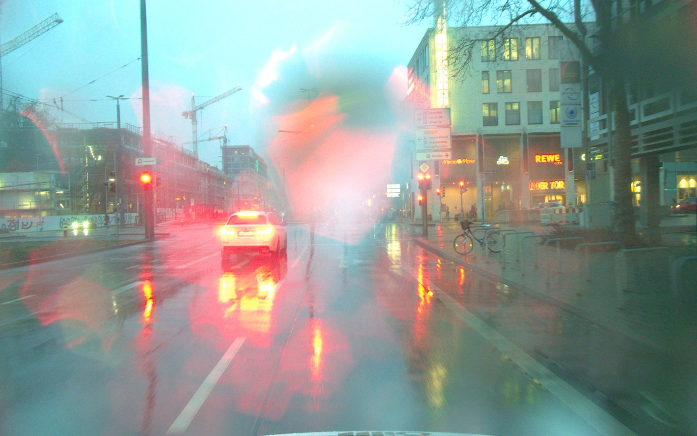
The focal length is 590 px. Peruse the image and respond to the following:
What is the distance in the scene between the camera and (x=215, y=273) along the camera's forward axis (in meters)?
18.1

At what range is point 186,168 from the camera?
108 feet

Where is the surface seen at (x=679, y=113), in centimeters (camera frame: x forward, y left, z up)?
(2181, -1208, 359)

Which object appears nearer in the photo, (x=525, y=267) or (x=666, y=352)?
(x=666, y=352)

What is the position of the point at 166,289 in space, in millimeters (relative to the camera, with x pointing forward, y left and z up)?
(32691, 10489, -3991)

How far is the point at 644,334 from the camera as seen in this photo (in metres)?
7.31

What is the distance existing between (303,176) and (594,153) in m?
37.3

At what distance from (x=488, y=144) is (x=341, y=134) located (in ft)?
26.8

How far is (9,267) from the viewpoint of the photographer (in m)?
16.5

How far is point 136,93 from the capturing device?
31.7 metres

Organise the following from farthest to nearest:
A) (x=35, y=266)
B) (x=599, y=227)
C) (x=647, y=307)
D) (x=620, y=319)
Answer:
1. (x=599, y=227)
2. (x=35, y=266)
3. (x=647, y=307)
4. (x=620, y=319)

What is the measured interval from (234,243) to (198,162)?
16011mm

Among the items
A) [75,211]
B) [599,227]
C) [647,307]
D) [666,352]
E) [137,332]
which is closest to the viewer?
[666,352]

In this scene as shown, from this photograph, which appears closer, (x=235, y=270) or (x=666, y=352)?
(x=666, y=352)

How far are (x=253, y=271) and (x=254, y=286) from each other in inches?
16.9

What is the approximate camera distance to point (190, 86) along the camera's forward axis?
32.4 m

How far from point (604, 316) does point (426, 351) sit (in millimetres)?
25221

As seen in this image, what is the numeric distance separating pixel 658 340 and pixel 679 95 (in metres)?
18.0

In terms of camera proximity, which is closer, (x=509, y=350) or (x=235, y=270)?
(x=509, y=350)

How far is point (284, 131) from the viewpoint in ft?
108

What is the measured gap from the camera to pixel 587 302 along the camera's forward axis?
9642mm

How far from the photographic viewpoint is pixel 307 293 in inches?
722

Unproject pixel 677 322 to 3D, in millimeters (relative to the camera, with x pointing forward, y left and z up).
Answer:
(7789, -4299, -1368)
